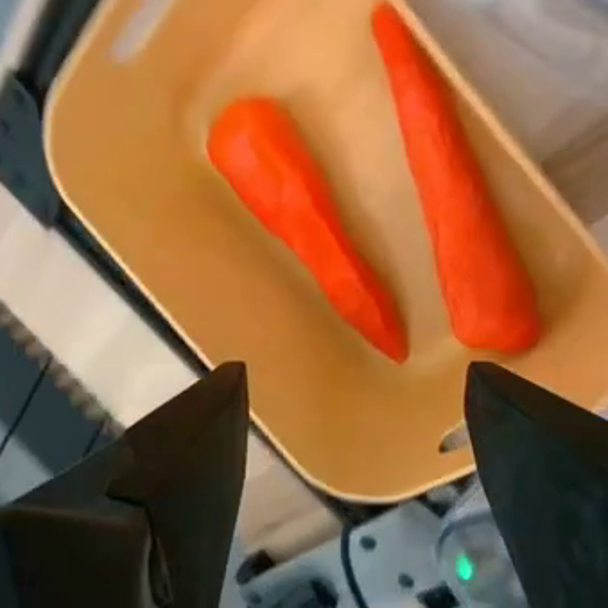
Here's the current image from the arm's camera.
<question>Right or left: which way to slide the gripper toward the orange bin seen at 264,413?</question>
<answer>Left</answer>
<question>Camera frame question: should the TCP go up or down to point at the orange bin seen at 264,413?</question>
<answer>Down</answer>
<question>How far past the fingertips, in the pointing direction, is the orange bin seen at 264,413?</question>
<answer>~12.0 cm</answer>
